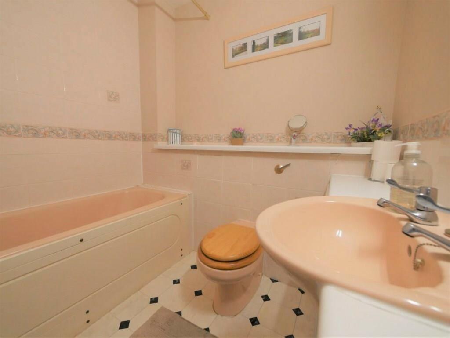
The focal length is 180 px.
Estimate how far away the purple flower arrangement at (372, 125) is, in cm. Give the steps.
Edge pixels: (349, 139), (385, 116)
Real size ≈ 25.1 cm
Size in pixels = √((385 - 349)² + (139 - 116)²) = 43 px
Depth = focal length · real size / size in pixels = 180 · 25.1 / 43 = 105.1 cm
